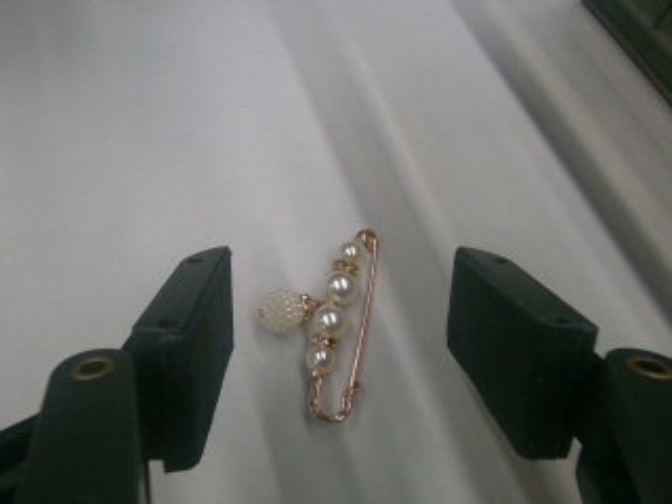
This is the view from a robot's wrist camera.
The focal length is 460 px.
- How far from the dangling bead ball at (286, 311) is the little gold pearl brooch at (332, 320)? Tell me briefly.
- Roughly 0.5 in.
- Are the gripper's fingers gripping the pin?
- No, the pin is lying on the surface between the open fingers.
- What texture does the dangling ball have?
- It has a bumpy texture, covered in tiny pale beads.
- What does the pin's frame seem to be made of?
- It seems to be made of shiny, rose-gold coloured metal.
